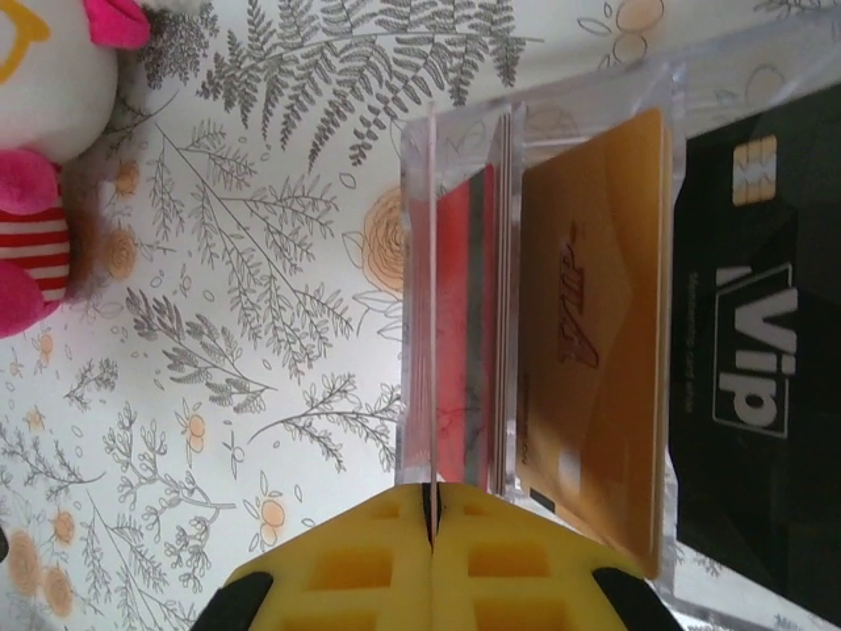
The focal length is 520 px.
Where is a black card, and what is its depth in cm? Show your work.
Position in the image: (754, 406)
Opposite edges: (755, 116), (755, 580)
Size in the image = 580 − 116 = 464 px
Physical size ≈ 8.4 cm
Depth = focal length × physical size ÷ size in the image = 520 × 8.4 ÷ 464 = 9.4 cm
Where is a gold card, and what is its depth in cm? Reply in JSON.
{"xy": [597, 217], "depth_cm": 10.9}
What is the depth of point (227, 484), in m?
0.23
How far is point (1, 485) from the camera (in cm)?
32.9
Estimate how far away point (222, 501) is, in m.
0.23
